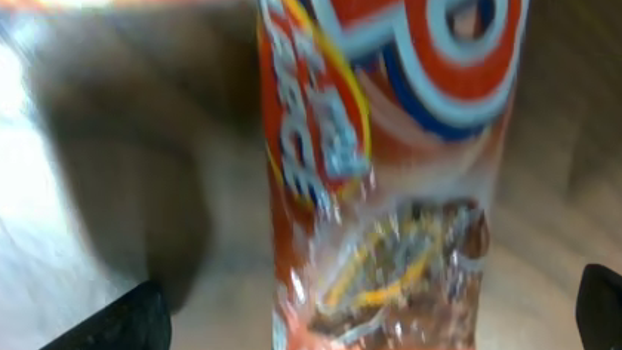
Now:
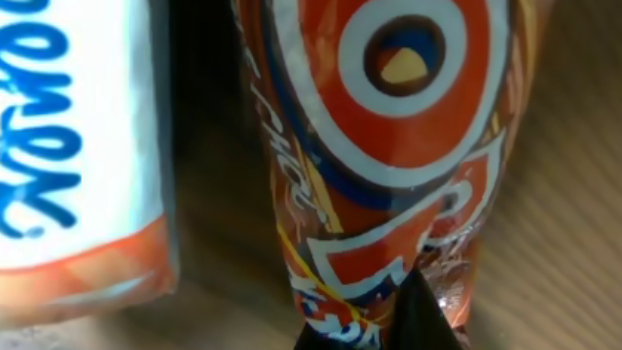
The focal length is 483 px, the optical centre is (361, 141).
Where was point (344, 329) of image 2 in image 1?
moved
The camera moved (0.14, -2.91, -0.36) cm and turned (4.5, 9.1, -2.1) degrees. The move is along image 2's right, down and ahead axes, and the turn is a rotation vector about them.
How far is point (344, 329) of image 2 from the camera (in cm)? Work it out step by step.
In image 1: it moved, so can't triangulate
Depth ≈ 7.0 cm
